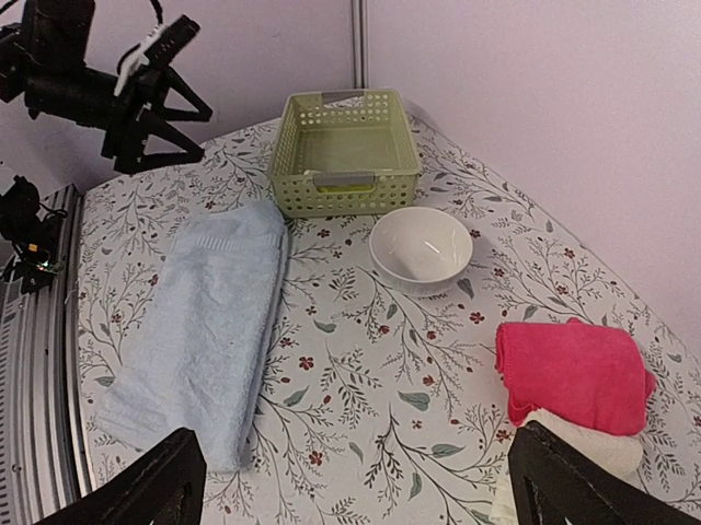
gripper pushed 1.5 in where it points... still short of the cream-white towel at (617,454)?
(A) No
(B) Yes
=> (B)
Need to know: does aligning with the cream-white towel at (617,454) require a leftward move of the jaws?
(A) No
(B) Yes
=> (A)
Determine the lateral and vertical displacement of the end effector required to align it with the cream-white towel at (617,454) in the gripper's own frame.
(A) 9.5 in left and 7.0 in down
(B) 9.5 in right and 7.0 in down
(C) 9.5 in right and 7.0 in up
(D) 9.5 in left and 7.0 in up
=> (B)
